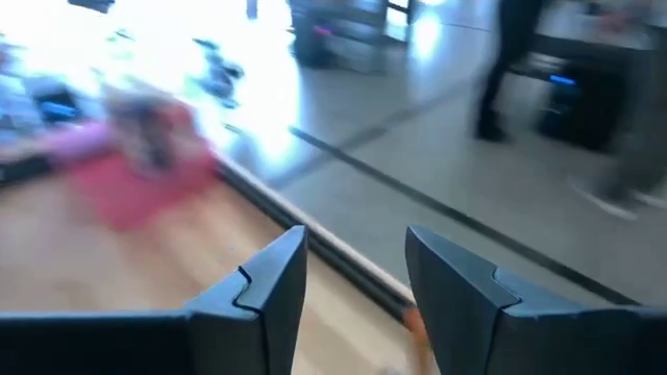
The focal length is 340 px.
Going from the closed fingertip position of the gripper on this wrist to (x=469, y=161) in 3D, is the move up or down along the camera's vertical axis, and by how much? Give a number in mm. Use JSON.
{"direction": "up", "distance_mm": 154}

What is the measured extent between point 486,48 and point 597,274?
310.0 centimetres

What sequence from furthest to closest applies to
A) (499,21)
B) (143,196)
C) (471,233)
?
(499,21), (471,233), (143,196)

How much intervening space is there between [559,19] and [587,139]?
30.80 inches

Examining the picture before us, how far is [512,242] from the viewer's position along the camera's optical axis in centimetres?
153.7

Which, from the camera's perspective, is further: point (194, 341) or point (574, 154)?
point (574, 154)

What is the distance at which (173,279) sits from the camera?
40.6cm

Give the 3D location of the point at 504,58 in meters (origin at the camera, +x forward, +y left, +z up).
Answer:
(2.024, -1.044, 0.755)

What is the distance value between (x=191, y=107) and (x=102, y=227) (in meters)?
0.21

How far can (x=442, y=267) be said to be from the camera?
7.9 centimetres

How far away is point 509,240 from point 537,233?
0.498ft

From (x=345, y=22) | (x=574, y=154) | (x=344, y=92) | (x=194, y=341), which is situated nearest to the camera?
(x=194, y=341)

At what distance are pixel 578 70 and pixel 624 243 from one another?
105.5 cm

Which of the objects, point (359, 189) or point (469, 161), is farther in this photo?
point (469, 161)

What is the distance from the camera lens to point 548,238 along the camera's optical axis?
155.0 cm

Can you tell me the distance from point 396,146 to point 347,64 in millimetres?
1603

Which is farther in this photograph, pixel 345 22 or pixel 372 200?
pixel 345 22

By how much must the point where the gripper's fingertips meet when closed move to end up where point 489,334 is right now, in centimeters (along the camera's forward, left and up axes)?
(-4.7, -1.9, -0.9)

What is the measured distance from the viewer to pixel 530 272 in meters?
1.41

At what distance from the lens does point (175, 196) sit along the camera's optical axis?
50.8cm

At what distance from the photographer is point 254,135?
2388 millimetres

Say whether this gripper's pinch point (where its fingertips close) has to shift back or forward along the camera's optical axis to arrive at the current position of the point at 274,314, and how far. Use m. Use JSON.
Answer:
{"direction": "back", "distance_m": 0.042}

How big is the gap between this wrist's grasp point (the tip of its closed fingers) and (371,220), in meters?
1.59

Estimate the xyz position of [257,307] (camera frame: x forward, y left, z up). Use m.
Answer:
(0.059, 0.013, -0.022)

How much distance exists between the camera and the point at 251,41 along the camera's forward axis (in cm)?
414.8

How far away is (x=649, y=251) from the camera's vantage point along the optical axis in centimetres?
147.5

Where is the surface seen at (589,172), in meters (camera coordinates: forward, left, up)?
(1.937, -1.490, 0.068)
